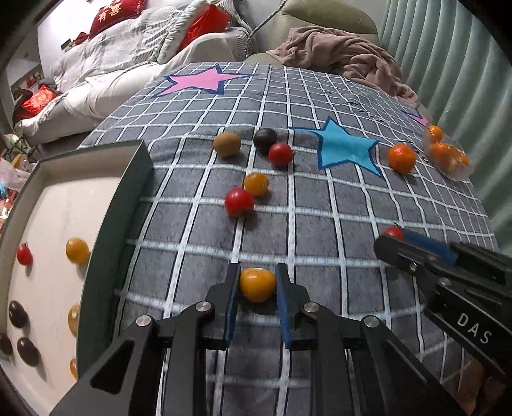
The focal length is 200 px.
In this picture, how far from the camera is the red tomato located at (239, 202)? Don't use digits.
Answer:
One hundred forty-two millimetres.
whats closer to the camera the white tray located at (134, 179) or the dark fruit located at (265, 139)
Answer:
The white tray.
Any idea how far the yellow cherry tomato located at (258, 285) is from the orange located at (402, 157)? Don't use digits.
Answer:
Two hundred twenty-three millimetres.
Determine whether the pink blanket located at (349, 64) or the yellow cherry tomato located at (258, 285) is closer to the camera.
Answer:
The yellow cherry tomato.
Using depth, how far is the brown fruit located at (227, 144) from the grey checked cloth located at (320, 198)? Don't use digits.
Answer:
One hundred millimetres.
